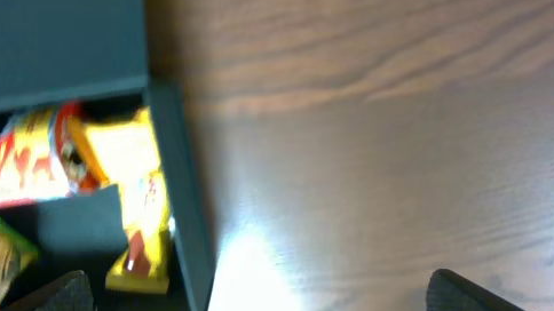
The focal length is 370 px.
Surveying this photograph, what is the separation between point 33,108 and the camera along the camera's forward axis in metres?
0.249

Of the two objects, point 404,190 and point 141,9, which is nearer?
point 141,9

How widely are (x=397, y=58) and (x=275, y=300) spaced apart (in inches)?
9.46

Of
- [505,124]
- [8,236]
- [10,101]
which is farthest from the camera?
[505,124]

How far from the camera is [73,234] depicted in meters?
0.322

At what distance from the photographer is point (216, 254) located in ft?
1.102

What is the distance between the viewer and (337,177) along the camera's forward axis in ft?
1.070

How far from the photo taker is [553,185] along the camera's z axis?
338mm

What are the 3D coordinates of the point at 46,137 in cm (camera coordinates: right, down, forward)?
(-15.4, -1.2, 23.7)

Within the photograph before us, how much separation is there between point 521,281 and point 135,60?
386mm

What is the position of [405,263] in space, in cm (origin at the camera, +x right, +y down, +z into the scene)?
(11.8, 10.0, 34.7)

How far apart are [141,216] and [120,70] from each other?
0.127m

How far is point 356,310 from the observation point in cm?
35.5

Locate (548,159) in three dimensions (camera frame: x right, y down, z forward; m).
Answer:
(0.234, 0.004, 0.332)

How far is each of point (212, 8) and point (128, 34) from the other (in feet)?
0.286

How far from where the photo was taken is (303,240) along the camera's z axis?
0.337m

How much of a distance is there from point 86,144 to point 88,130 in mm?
11

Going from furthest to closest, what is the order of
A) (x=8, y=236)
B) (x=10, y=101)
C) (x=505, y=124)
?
(x=505, y=124) → (x=8, y=236) → (x=10, y=101)

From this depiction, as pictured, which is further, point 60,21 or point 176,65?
point 176,65

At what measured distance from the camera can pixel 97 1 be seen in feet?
0.763

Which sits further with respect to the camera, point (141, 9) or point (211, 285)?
point (211, 285)

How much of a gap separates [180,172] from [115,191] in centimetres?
8.1

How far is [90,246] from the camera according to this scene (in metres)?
0.325
